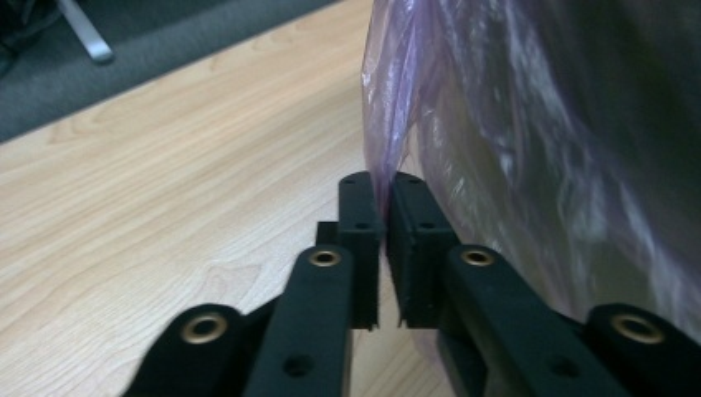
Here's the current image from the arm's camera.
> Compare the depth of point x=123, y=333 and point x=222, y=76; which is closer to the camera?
point x=123, y=333
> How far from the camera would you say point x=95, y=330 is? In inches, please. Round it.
7
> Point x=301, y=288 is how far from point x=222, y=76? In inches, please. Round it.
10
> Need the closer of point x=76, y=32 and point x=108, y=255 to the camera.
point x=108, y=255
